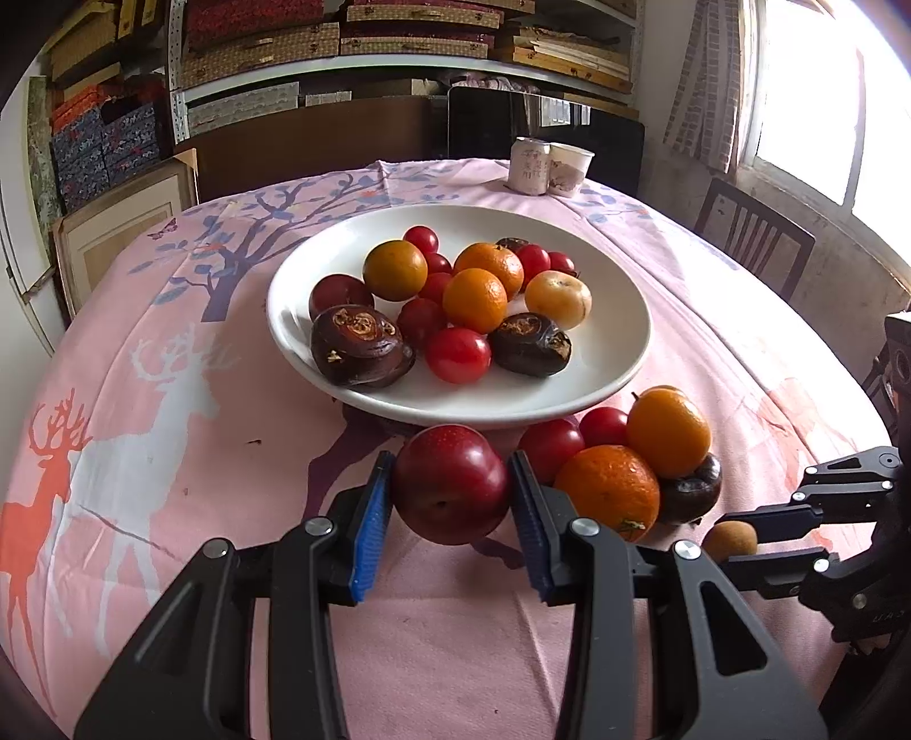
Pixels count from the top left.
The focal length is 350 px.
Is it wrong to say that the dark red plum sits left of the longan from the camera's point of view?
No
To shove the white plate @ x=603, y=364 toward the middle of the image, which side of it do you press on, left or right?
Right
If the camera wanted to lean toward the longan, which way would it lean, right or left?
Right
